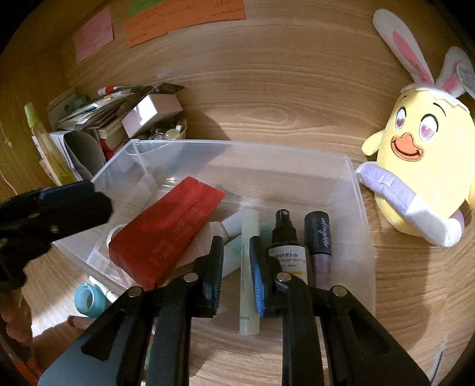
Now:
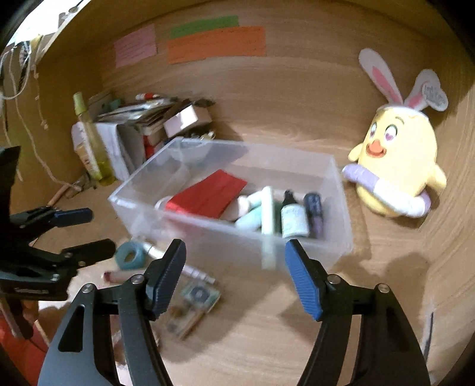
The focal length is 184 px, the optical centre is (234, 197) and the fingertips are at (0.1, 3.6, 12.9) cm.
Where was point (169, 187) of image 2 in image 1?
[131, 203]
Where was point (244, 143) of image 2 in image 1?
[222, 140]
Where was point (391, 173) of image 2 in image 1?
[428, 185]
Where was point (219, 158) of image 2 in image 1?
[194, 158]
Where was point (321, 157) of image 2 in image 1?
[330, 158]
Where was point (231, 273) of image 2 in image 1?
[198, 338]
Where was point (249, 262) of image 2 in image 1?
[222, 324]
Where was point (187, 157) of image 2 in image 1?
[150, 162]
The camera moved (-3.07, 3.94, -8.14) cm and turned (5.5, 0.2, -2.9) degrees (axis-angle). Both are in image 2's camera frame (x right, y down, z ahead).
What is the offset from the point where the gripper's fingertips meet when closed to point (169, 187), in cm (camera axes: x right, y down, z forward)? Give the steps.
In image 1: (131, 203)
Lens distortion: too large to triangulate
Depth by eye ~ 28.7 cm
Right of the camera ~ -10.7 cm
Down from the camera ~ -1.6 cm
From the fingertips = (right, down, depth) - fingertips = (-10.7, -1.6, 28.7) - (0.1, 3.6, 12.9) = (-10.8, -5.2, 15.8) cm
Between the fingers? no
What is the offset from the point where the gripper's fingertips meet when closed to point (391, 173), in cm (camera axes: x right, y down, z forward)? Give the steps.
In image 1: (428, 185)
Lens distortion: too large to triangulate
Depth by eye ~ 17.3 cm
Right of the camera ~ 20.5 cm
Down from the camera ~ -3.1 cm
From the fingertips = (right, down, depth) - fingertips = (20.5, -3.1, 17.3) - (0.1, 3.6, 12.9) = (20.4, -6.7, 4.4) cm
Between the fingers? no
